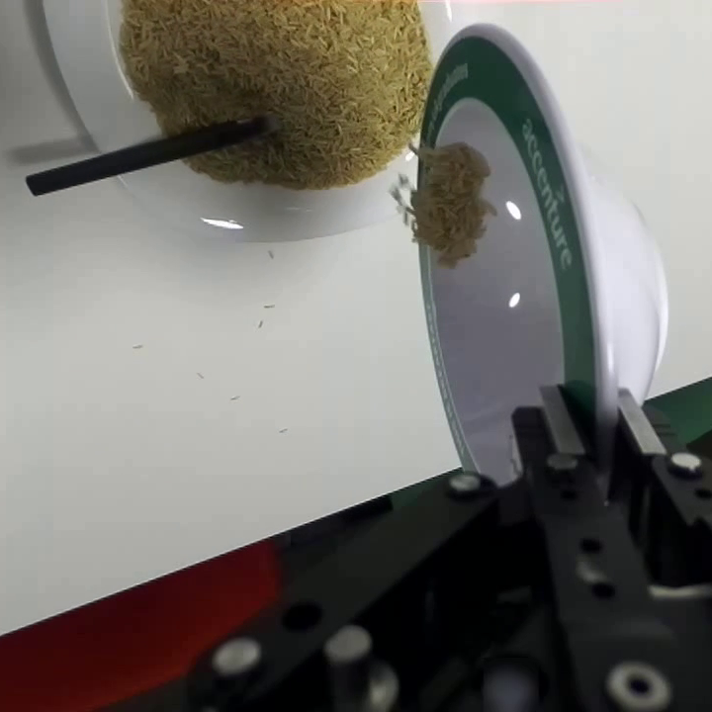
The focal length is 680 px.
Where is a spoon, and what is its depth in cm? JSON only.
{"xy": [130, 159], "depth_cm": 37.1}
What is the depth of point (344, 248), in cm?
50.0
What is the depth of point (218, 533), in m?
0.727
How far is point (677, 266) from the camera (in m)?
0.604
